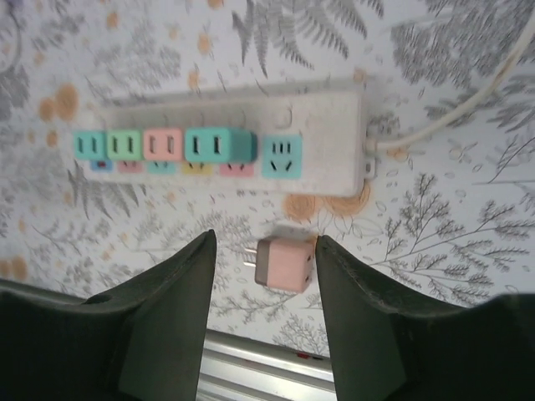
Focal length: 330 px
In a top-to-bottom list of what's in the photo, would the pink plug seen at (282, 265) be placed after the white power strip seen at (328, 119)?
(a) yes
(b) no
a

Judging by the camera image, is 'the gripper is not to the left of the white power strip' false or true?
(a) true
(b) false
b

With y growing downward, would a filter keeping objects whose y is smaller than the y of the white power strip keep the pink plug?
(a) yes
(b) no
b

